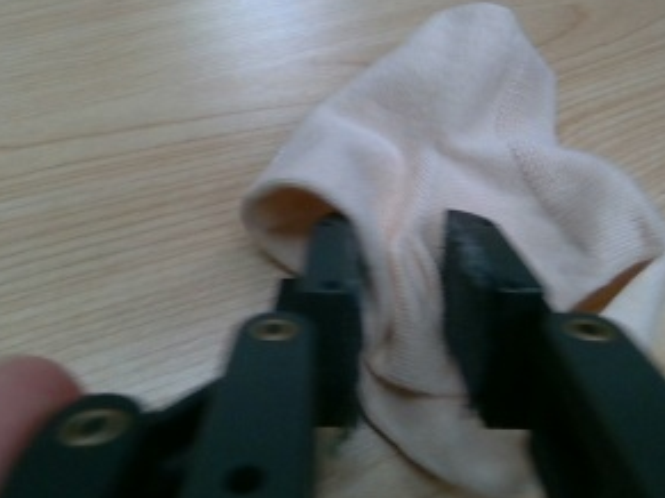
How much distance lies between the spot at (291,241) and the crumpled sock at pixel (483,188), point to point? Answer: 39 mm
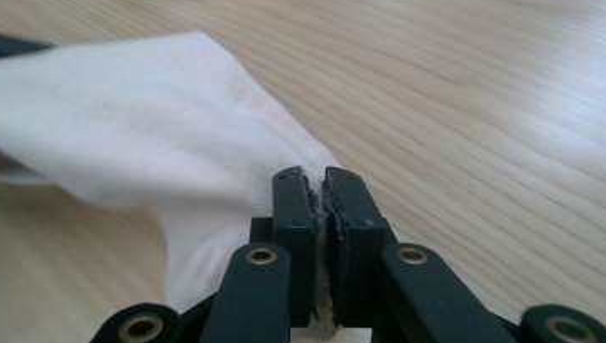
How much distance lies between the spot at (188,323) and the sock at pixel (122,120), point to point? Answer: 58 mm
